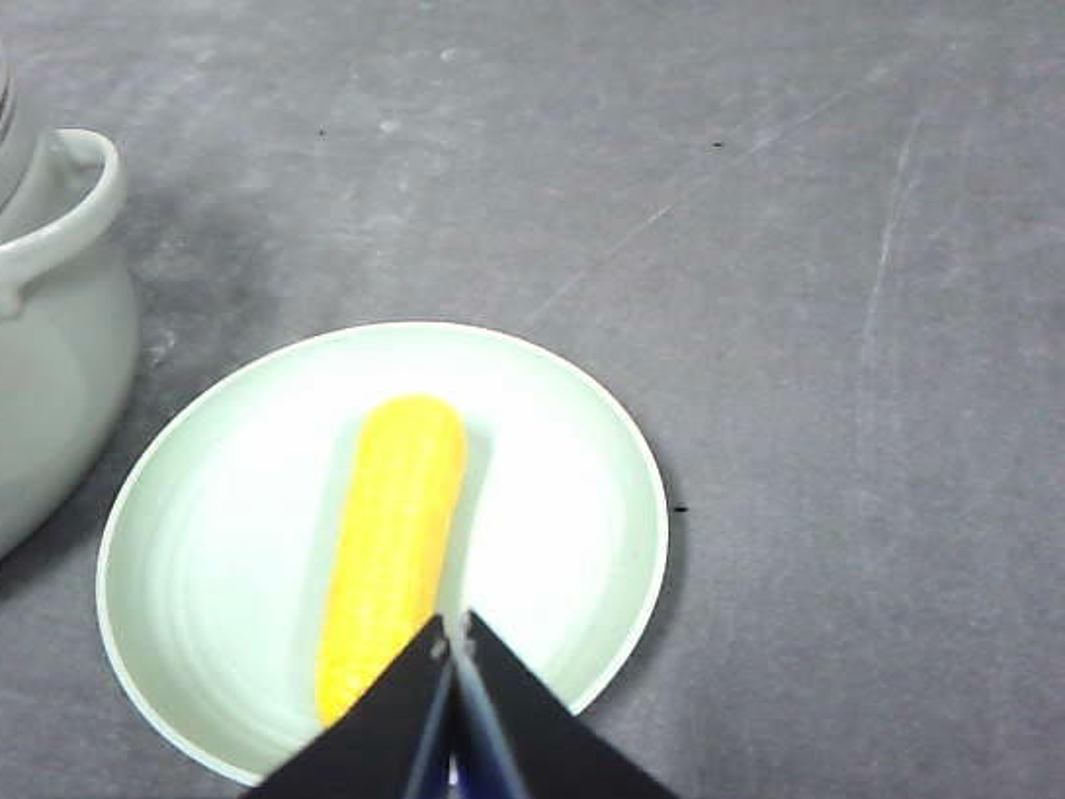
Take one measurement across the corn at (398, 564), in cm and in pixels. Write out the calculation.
True size: about 3.7 cm
Edge pixels: (337, 551), (440, 573)
Size in the image = sqrt((440 - 337)^2 + (573 - 551)^2) = 105 px
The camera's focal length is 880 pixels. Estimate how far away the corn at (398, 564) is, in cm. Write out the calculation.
Depth = focal length * true size / size in the image = 880 * 3.7 / 105 = 31.0 cm
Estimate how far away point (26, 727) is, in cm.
30.4
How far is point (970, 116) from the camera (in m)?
0.473
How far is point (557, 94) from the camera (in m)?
0.526
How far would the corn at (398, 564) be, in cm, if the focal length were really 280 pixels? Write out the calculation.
Depth = focal length * true size / size in the image = 280 * 3.7 / 105 = 9.9 cm
